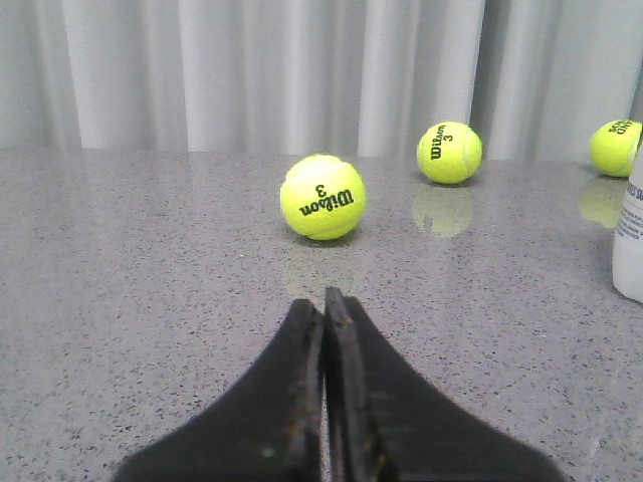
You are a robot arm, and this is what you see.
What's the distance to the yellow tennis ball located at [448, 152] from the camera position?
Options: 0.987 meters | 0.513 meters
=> 0.513 meters
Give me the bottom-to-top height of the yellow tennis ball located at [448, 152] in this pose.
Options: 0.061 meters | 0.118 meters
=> 0.061 meters
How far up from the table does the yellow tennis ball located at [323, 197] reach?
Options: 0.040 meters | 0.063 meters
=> 0.063 meters
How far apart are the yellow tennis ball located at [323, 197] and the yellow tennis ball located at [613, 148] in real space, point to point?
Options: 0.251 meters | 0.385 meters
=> 0.385 meters
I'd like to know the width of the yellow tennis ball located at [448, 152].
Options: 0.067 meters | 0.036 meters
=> 0.067 meters
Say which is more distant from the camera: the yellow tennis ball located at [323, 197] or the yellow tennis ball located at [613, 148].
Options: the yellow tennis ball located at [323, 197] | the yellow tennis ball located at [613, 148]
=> the yellow tennis ball located at [613, 148]
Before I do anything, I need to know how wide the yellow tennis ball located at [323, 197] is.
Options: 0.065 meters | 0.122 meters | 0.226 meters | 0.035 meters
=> 0.065 meters
